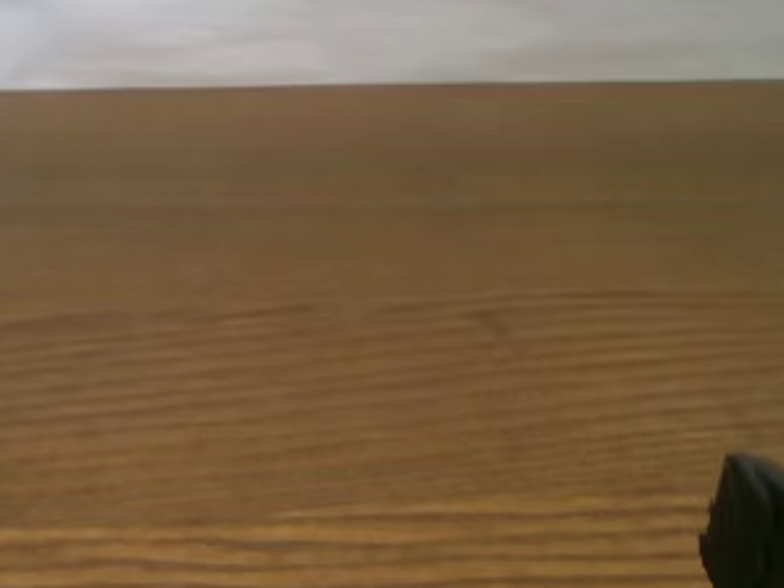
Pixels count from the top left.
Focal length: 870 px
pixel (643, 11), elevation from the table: 2.2 inches
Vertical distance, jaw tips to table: 6.8 inches
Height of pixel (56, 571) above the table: 0.0 inches
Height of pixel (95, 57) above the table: 0.9 inches
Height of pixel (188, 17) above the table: 2.0 inches
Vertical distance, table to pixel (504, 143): 0.0 inches
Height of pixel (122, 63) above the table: 0.7 inches
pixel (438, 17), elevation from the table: 2.0 inches
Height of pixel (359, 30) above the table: 1.6 inches
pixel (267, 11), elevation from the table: 2.2 inches
